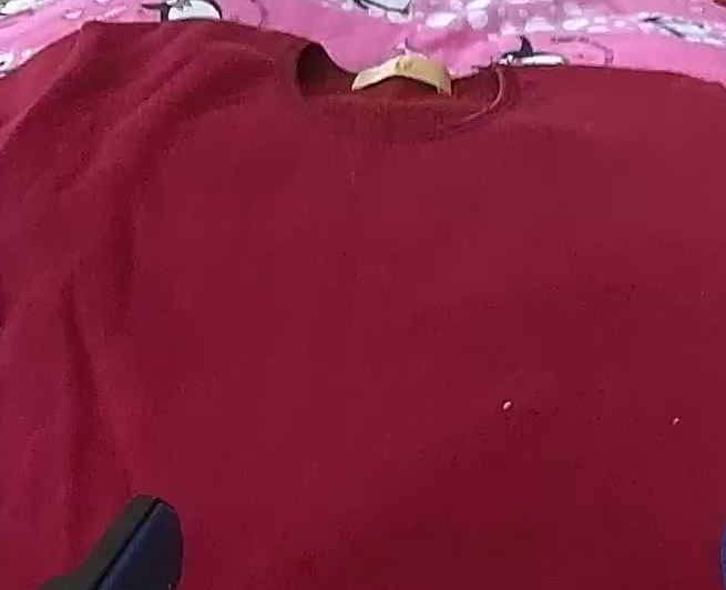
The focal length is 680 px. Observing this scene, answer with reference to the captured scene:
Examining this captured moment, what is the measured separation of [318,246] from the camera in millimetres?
230

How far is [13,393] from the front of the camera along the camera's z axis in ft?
0.710

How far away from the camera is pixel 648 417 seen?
0.166 metres

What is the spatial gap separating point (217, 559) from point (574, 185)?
17.0 centimetres

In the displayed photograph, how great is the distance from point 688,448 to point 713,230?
0.082 metres

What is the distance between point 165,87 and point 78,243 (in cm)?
8.2

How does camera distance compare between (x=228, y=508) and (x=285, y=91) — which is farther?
(x=285, y=91)

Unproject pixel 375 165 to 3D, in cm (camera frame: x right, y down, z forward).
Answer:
(0.4, -4.8, 25.2)

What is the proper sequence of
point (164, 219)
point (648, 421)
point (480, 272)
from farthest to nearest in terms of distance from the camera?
1. point (164, 219)
2. point (480, 272)
3. point (648, 421)

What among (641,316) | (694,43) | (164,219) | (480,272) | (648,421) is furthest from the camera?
(694,43)

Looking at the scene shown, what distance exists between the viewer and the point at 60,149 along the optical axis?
0.834 feet

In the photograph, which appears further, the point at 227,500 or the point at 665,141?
the point at 665,141

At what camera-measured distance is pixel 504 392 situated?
0.182 metres

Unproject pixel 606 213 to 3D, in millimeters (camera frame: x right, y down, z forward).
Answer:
(82, -28, 220)

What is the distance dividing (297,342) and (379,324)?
1.01 inches

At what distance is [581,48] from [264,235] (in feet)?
0.724

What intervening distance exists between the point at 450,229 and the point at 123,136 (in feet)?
0.445

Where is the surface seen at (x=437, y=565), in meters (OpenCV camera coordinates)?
(0.017, 0.065, 0.156)

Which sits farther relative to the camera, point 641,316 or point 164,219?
point 164,219

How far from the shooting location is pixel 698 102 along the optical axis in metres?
0.267

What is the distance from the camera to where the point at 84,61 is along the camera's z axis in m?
0.285

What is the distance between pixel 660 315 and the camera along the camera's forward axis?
0.185 meters

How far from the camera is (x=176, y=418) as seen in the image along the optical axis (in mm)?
202
